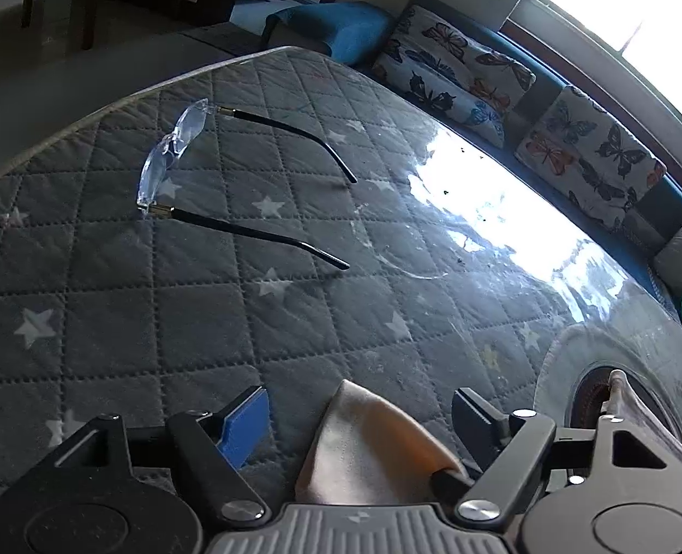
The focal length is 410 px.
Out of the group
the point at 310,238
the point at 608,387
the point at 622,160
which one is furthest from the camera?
the point at 622,160

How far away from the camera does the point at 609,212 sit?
1.575 meters

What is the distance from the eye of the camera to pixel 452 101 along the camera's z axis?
4.884 feet

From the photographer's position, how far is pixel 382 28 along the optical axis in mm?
1499

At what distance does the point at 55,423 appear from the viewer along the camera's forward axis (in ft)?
0.498

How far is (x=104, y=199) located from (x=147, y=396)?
143mm

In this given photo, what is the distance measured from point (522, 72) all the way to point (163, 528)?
192.9 cm

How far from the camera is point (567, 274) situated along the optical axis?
1.412ft

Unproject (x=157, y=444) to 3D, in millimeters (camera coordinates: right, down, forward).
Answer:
(-44, 39, 84)

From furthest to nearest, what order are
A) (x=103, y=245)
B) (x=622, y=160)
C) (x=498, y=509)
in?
(x=622, y=160) → (x=103, y=245) → (x=498, y=509)

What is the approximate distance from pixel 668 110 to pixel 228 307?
2953 millimetres

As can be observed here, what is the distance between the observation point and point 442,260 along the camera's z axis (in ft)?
1.120

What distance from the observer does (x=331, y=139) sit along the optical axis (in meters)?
0.393

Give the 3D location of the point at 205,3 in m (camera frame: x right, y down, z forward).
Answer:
(-0.921, -1.830, 2.150)

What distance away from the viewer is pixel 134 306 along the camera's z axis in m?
0.208

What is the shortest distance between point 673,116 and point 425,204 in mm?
2751

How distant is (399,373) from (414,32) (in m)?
1.751

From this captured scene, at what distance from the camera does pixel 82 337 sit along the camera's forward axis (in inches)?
7.24

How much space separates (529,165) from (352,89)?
1.392 meters

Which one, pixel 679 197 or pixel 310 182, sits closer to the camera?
pixel 310 182

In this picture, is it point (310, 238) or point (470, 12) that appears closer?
point (310, 238)

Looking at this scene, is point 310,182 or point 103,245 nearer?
point 103,245

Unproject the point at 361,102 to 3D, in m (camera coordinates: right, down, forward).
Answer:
(0.024, -0.221, 0.481)
